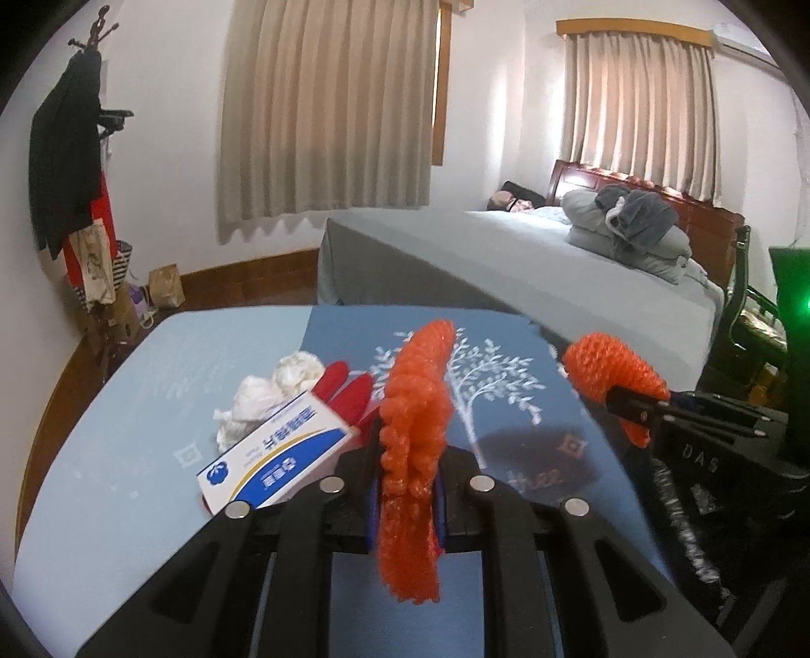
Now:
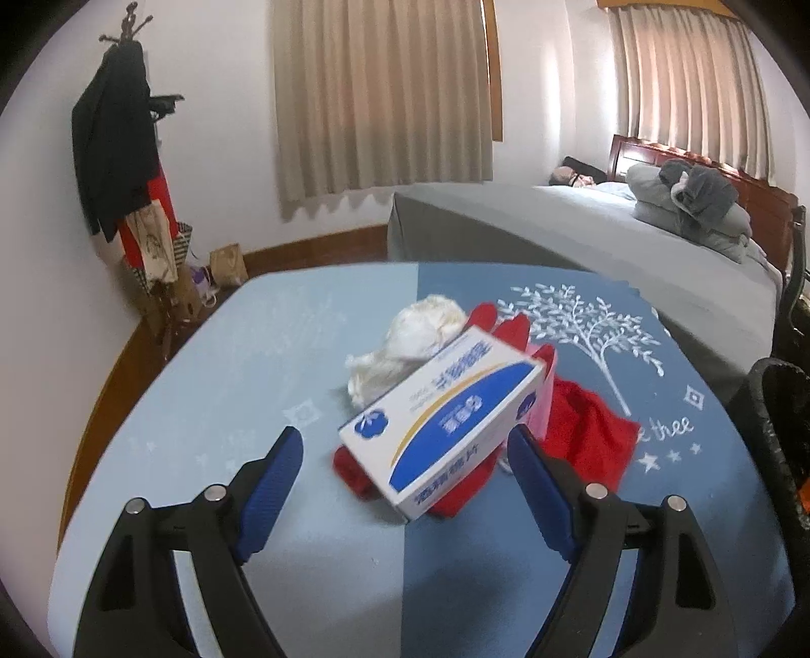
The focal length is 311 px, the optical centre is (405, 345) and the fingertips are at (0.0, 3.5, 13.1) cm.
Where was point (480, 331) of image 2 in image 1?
[312, 396]
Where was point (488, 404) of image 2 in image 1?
[299, 465]
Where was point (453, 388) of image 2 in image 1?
[276, 450]
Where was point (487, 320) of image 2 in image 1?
[333, 380]
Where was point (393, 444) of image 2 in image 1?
[228, 492]
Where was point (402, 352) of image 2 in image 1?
[243, 415]
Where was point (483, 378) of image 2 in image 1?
[300, 442]
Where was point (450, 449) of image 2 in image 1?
[266, 500]
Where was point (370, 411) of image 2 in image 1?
[219, 462]
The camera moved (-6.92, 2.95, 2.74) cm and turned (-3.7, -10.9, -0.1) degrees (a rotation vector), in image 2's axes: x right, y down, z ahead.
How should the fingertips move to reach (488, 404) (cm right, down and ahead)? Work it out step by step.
Same point in image 1: (299, 465)
Lens distortion: too large to triangulate
Depth ≈ 14.6 cm
Right of the camera ≈ 4.0 cm
Down from the camera ≈ 2.9 cm
Offset = (right, down, depth) - fingertips = (4.0, 2.9, 14.6) - (0.0, 3.5, 13.1) = (4.0, -0.6, 1.5) cm
Would closing now pinch that exact spot? no
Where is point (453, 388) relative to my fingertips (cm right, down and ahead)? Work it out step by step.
Same point in image 1: (276, 450)
Lens distortion: too large to triangulate
Depth ≈ 15.7 cm
Right of the camera = (x - centre x) × depth / focal length = (453 - 405) × 15.7 / 311 = 2.4 cm
Down from the camera = (y - centre y) × depth / focal length = (388 - 345) × 15.7 / 311 = 2.2 cm
Offset = (right, down, depth) - fingertips = (2.4, 2.2, 15.7) - (0.0, 3.5, 13.1) = (2.4, -1.3, 2.6) cm
Would closing now pinch that exact spot? no
